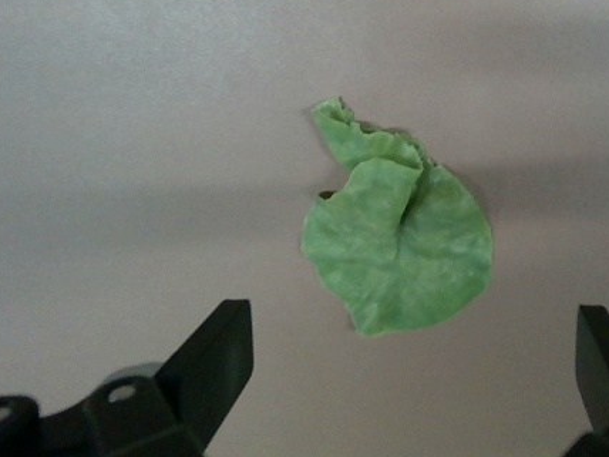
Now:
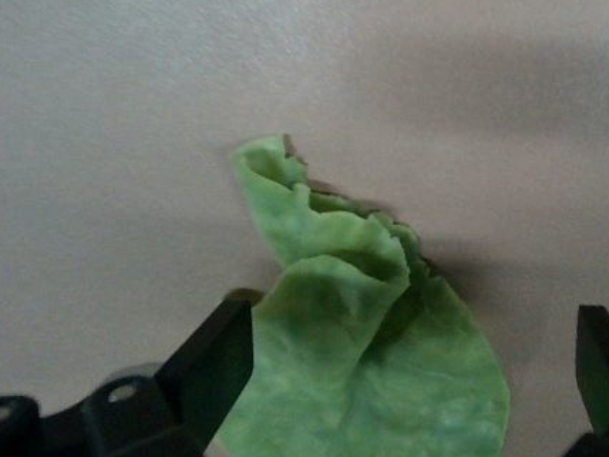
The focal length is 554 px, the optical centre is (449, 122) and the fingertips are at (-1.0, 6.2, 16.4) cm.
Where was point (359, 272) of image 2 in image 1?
[394, 165]
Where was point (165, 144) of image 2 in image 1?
[270, 112]
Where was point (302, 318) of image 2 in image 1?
[365, 195]
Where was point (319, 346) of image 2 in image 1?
[377, 211]
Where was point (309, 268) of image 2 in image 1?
[365, 167]
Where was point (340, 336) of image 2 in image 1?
[388, 204]
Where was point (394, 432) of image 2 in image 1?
[427, 258]
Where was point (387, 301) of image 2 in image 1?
[412, 181]
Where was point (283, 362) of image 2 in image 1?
[357, 227]
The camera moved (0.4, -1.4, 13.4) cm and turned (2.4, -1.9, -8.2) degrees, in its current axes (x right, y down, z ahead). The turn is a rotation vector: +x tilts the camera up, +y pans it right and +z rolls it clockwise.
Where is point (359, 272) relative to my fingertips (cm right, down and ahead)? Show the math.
Same point in image 1: (394, 165)
Lens distortion: small
Without the rotation = (394, 165) rotated by (-2.4, 1.9, 8.2) degrees = (405, 181)
Shift in y = 181 - 272 = -91 px
Pixels from centre = 181 - 122 = 59 px
Depth = (focal length * move down - pixels from centre * move ahead) / shift = (554 * (-1.4) - 59 * 13.4) / (-91) = (-775.6 - 790.6) / (-91) = -1566.2 / (-91) = 17.2 cm
Right of the camera = (x - centre x) * depth / focal length = (359 - 449) * 17.2 / 554 = -2.8 cm
Down from the camera = (y - centre y) * depth / focal length = (272 - 122) * 17.2 / 554 = 4.7 cm
From the fingertips = (right, down, depth) - fingertips = (-2.8, 4.7, 17.2) - (-1.0, 6.2, 16.4) = (-1.8, -1.5, 0.8) cm
Is that point where the fingertips would close? maybe
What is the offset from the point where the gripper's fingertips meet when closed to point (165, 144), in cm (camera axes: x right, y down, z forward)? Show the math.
Same point in image 1: (270, 112)
Lens distortion: small
Without the rotation = (270, 112) rotated by (-2.4, 1.9, 8.2) degrees = (292, 111)
Shift in x = 292 - 165 = 127 px
Pixels from centre = 292 - 449 = -157 px
Depth = (focal length * move right - pixels from centre * move ahead) / shift = (554 * 0.4 - (-157) * 13.4) / 127 = (221.6 - (-2103.8)) / 127 = 2325.4 / 127 = 18.3 cm
Right of the camera = (x - centre x) * depth / focal length = (165 - 449) * 18.3 / 554 = -9.4 cm
Down from the camera = (y - centre y) * depth / focal length = (144 - 122) * 18.3 / 554 = 0.7 cm
From the fingertips = (right, down, depth) - fingertips = (-9.4, 0.7, 18.3) - (-1.0, 6.2, 16.4) = (-8.4, -5.5, 1.9) cm
Is that point where the fingertips would close? no
